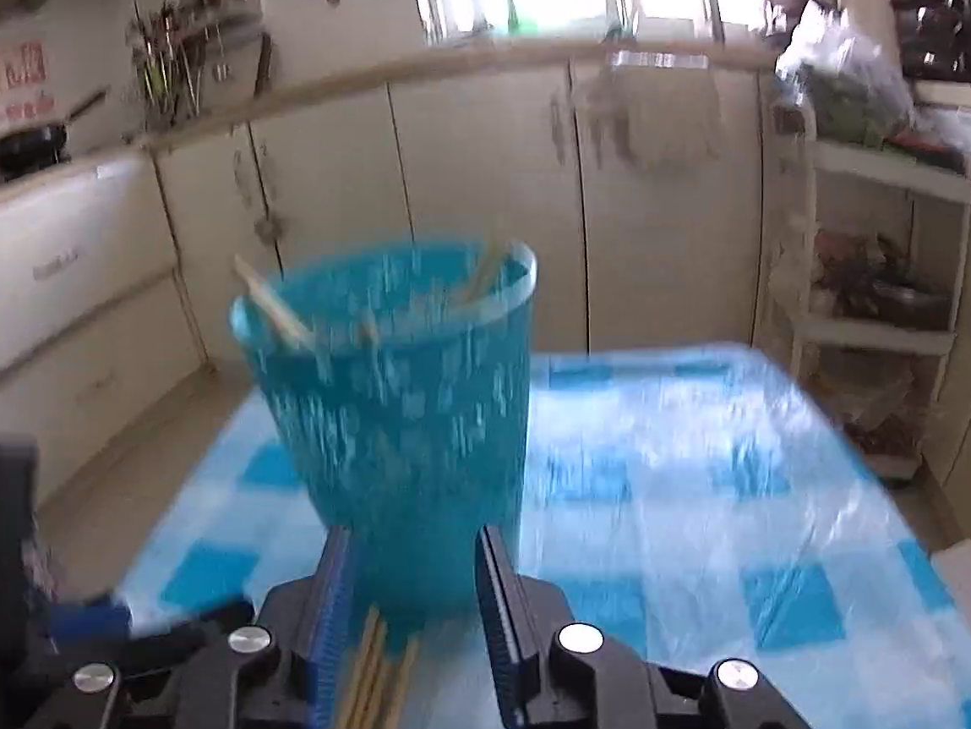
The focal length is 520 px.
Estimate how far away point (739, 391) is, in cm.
36.5
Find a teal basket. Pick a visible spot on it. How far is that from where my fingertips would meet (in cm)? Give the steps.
Where the fingertips would meet: pixel (419, 559), depth ≈ 12.9 cm
Teal basket: pixel (404, 423), depth ≈ 18.0 cm
Forward = object depth - fingertip depth = 18.0 - 12.9 = 5.1 cm
Right of the fingertips ≈ -0.5 cm
Down from the fingertips ≈ -3.4 cm
Distance = √(forward² + right² + down²) = √(5.1² + (-0.5)² + (-3.4)²) = 6.1 cm
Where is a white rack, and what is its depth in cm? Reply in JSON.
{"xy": [817, 156], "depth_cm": 51.0}
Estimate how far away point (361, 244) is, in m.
1.141
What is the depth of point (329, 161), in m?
1.048
